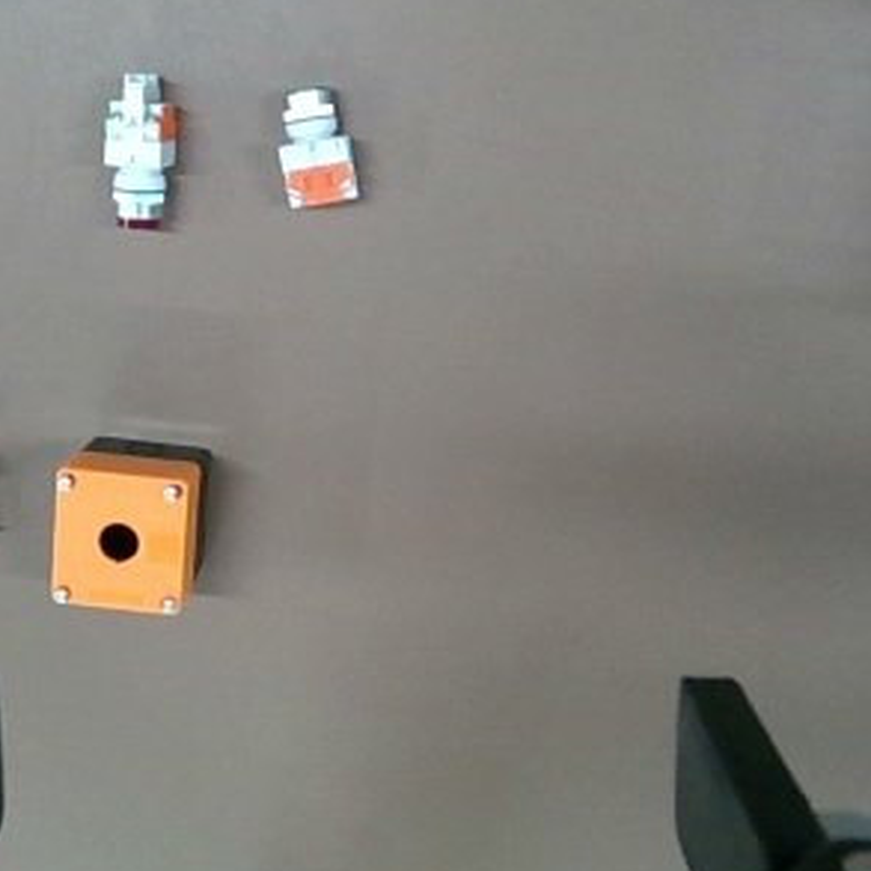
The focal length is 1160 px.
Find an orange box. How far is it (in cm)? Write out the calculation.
Position in the image: (126, 524)
Edge pixels: (54, 518), (202, 532)
Apparent size = √((202 − 54)² + (532 − 518)²) = 149 px
Real size ≈ 8.0 cm
Distance = focal length × real size / apparent size = 1160 × 8.0 / 149 = 62.3 cm
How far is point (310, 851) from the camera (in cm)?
72.1
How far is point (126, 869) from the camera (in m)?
0.73
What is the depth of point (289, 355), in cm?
66.7
